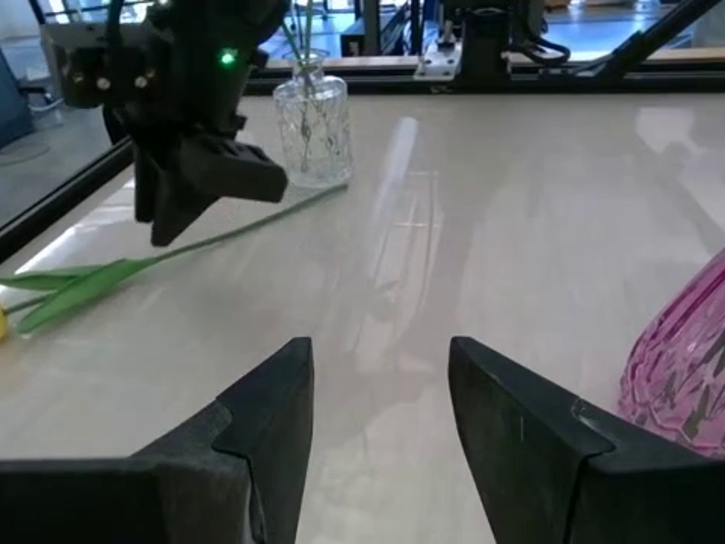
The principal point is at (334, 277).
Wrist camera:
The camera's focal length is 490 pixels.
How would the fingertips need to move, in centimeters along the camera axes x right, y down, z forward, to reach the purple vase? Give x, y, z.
(13.7, 2.0, 7.7)
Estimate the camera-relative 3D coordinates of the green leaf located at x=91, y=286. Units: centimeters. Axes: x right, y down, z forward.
(-17.2, 0.7, 34.3)
